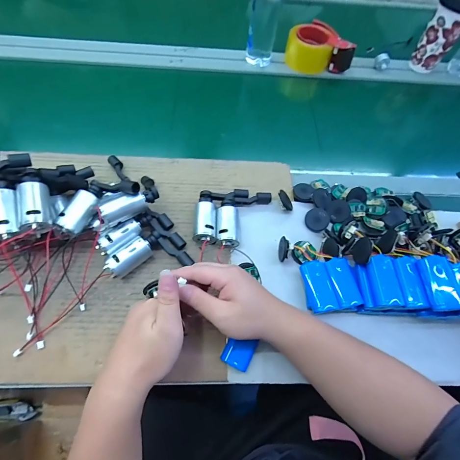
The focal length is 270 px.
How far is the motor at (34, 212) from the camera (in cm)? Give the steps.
Opposite edges: (34, 181), (38, 236)
Actual span: about 7.1 cm
Apparent span = sqrt((38 - 34)^2 + (236 - 181)^2) = 55 px
Distance from the camera = focal length * actual span / apparent span = 270 * 7.1 / 55 = 34.9 cm
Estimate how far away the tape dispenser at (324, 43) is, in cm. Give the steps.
Opposite edges: (285, 47), (356, 47)
Actual span: about 16.8 cm
Apparent span = 356 - 285 = 71 px
Distance from the camera = focal length * actual span / apparent span = 270 * 16.8 / 71 = 63.9 cm
